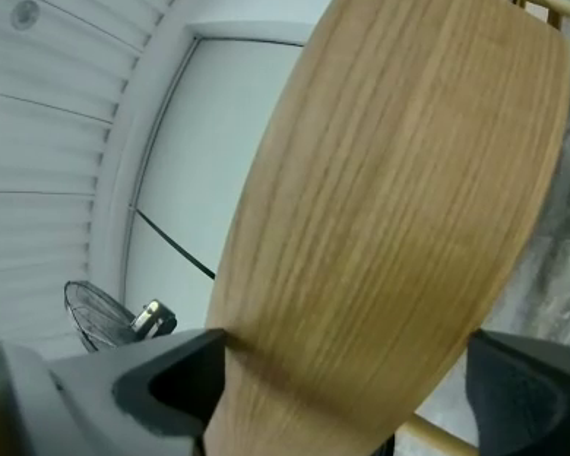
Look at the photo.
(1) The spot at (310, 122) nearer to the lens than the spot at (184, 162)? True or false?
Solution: True
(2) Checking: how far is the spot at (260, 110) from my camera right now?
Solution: 1.46 m
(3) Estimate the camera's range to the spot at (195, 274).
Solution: 1.78 m
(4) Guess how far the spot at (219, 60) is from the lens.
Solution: 1.66 m
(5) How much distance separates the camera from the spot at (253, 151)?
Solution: 1.49 m
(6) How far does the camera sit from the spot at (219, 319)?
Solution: 0.11 m
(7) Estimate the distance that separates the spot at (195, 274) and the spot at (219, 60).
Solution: 1.80 m
